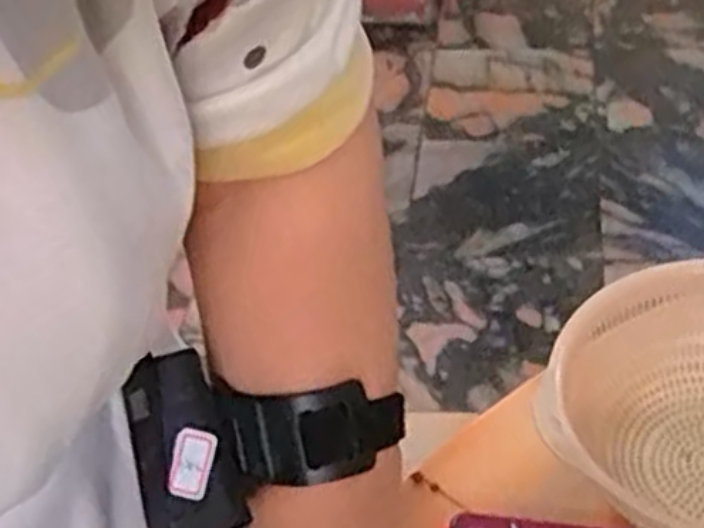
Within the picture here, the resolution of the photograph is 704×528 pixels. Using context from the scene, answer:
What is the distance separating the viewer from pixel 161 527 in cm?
34.4

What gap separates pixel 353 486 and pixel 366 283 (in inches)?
3.10

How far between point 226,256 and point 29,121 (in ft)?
0.47

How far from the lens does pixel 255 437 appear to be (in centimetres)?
35.8

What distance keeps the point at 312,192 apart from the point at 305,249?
0.069ft

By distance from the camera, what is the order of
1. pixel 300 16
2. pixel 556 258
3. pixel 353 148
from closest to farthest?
pixel 300 16 < pixel 353 148 < pixel 556 258

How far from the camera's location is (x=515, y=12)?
8.390 feet

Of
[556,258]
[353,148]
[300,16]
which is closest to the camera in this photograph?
[300,16]

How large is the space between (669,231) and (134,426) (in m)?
1.72

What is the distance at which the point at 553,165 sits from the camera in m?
2.10

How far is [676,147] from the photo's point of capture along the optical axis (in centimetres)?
205.2

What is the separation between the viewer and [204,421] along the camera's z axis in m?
0.35

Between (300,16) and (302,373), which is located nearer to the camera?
(300,16)

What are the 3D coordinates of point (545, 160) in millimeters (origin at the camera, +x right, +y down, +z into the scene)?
(439, -230, 2119)

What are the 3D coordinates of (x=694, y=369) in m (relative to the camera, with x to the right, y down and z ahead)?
(0.246, 0.074, 0.644)

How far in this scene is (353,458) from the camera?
0.36 m

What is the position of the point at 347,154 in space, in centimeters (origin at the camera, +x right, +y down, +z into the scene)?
(0.0, -3.8, 35.0)

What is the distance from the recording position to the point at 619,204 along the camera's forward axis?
6.490ft

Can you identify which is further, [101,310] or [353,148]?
[353,148]

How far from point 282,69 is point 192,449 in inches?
5.39

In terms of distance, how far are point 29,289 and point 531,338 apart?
151.5 centimetres

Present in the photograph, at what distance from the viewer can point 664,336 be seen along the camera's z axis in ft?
2.17
